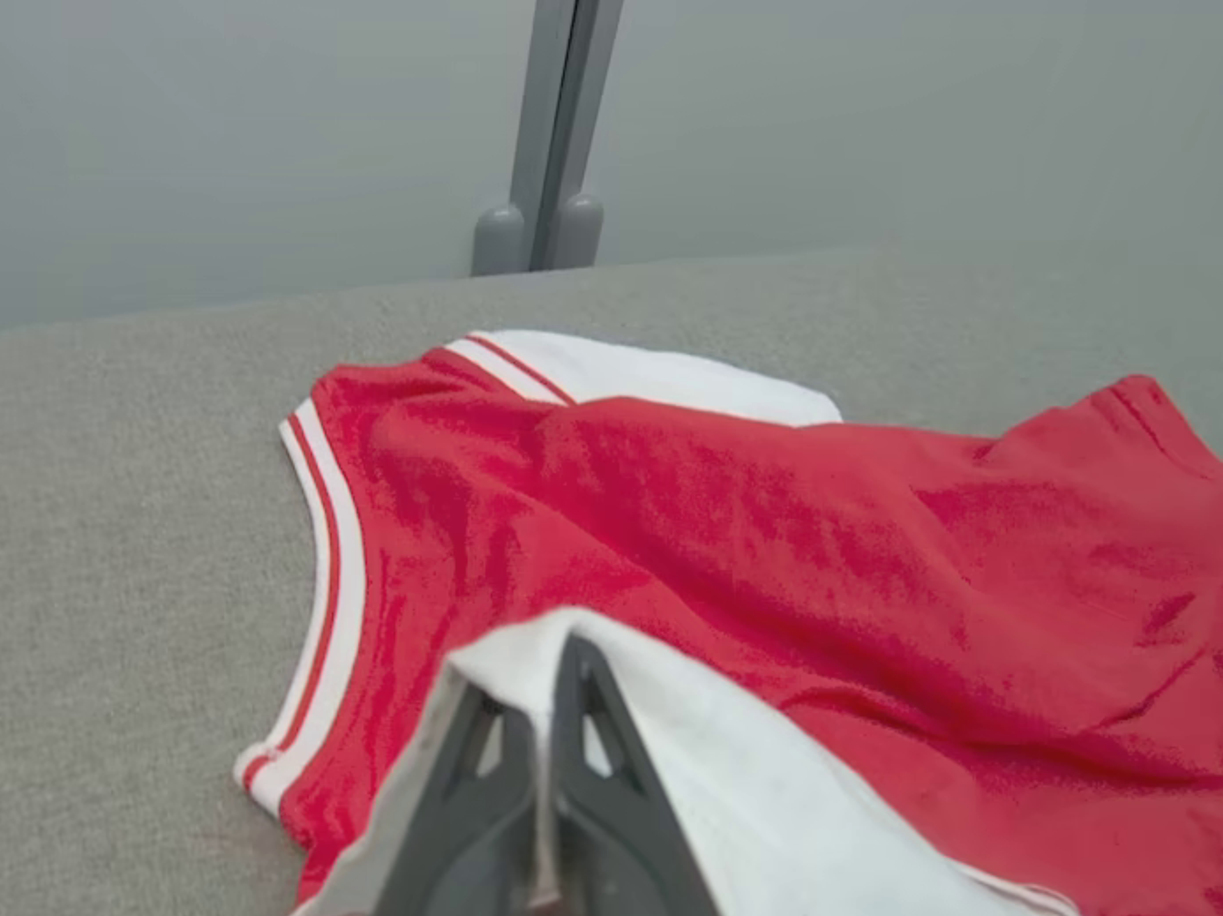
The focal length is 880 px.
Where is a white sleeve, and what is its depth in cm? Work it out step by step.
Location: (558, 369)
Edges: (463, 357), (827, 395)
Size in pixels = sqrt((827 - 463)^2 + (395 - 357)^2) = 366 px
True size ≈ 14.3 cm
Distance = focal length * true size / size in pixels = 880 * 14.3 / 366 = 34.4 cm
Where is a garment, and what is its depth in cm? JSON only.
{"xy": [1193, 743], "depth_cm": 24.8}
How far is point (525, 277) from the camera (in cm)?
41.7
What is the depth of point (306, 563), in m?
0.277
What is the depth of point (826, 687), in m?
0.258
